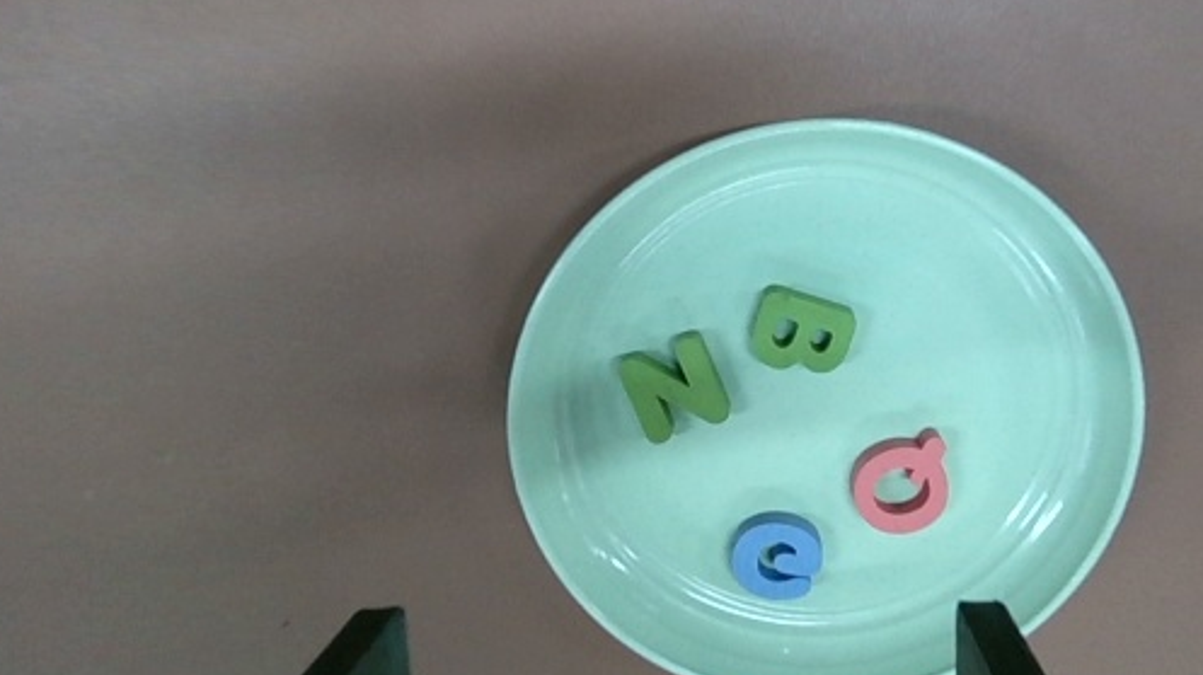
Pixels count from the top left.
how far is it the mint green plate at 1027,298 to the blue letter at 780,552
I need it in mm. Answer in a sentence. The mint green plate at 1027,298 and the blue letter at 780,552 sit about 119 mm from each other.
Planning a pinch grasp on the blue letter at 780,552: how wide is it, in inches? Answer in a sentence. The width across the blue letter at 780,552 works out to 1.2 in.
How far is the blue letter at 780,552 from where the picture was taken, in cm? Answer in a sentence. The range from the camera to the blue letter at 780,552 is 32.1 cm.
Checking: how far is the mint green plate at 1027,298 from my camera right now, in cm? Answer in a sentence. From where the picture was taken, the mint green plate at 1027,298 is about 30.0 cm away.
